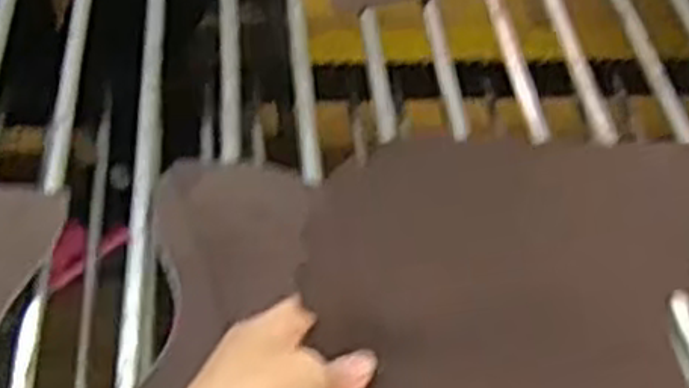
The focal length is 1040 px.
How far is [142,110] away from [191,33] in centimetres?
10.2

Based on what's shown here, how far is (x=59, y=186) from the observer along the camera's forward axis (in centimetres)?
71.2

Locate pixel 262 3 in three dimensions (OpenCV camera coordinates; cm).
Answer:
(-6.8, -16.0, 87.6)

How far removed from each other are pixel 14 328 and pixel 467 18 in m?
0.452

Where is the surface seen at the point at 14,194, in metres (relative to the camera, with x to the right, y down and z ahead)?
(-0.218, 0.000, 0.705)

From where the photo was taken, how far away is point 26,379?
1.936 feet

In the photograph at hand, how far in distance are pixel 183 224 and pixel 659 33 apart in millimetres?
456

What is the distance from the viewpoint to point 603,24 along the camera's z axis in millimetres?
885

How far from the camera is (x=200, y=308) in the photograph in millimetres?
629

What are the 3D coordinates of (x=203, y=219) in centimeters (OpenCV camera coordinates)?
(-9.1, 1.7, 68.3)

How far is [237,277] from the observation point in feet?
2.123

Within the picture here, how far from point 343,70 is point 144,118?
0.161 metres

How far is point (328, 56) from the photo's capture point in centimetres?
83.0

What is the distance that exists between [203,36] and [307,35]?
0.273 feet

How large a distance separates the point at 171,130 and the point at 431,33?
9.36 inches

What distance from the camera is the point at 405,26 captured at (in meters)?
0.861

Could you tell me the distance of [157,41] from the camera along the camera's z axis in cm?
83.0

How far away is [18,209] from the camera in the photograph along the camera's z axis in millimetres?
697
